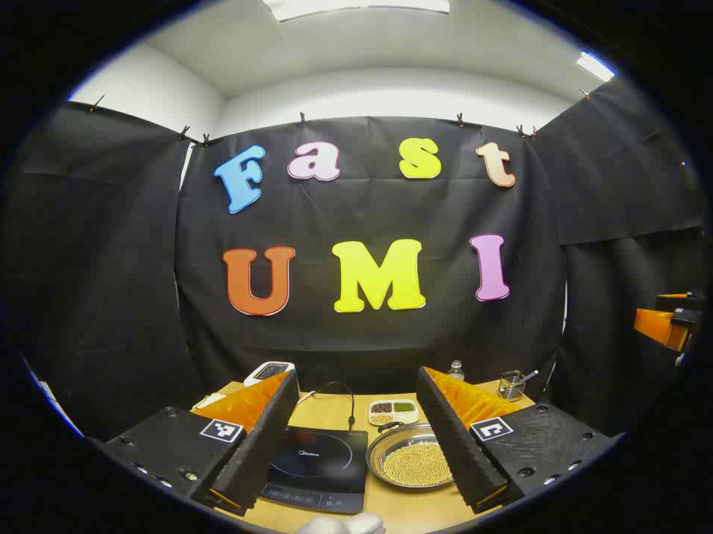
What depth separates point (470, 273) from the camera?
0.836 metres

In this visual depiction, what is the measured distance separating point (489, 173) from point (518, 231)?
0.326 meters

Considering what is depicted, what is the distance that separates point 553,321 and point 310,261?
42.37 inches

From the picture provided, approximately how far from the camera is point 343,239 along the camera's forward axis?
0.890m

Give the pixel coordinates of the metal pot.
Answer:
(411,458)

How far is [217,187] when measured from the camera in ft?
2.999

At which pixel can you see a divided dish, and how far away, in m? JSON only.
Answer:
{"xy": [394, 409], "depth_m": 0.614}

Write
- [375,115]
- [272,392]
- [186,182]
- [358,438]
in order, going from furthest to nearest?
[375,115]
[186,182]
[358,438]
[272,392]

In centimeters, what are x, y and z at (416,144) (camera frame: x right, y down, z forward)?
(27.2, -64.1, 93.7)

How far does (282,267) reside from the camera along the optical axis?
869 mm

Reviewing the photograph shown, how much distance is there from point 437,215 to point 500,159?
50.5 centimetres

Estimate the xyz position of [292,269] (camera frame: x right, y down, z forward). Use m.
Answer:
(-0.241, 0.011, 0.869)

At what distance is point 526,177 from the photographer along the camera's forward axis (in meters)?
0.833

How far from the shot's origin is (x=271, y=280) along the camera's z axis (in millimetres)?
865

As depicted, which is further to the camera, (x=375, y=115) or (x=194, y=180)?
(x=375, y=115)

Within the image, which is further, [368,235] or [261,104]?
[261,104]

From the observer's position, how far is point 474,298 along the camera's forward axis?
823mm

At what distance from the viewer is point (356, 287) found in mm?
863

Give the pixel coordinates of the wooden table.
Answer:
(408,512)

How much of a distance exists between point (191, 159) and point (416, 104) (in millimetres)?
1280

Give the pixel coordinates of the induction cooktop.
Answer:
(323, 467)
